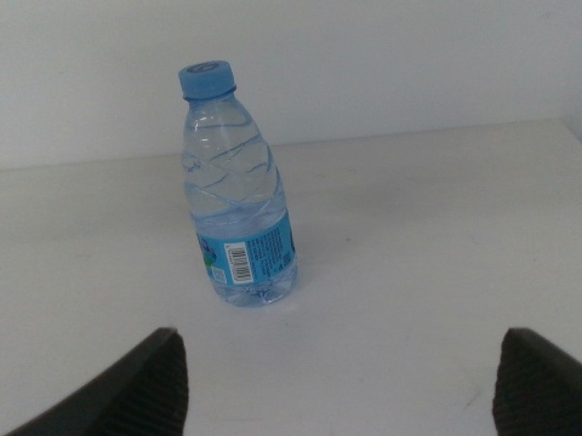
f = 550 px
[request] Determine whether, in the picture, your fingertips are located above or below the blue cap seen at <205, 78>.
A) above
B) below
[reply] B
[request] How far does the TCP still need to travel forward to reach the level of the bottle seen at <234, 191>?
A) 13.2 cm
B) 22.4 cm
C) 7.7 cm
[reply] B
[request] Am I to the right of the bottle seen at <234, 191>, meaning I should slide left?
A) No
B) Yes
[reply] B
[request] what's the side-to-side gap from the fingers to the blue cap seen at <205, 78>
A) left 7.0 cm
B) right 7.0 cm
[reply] A
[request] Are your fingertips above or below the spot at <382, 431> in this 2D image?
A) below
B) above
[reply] B
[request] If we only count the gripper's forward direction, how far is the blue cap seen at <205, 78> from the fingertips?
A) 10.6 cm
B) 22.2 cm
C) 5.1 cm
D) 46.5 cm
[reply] B
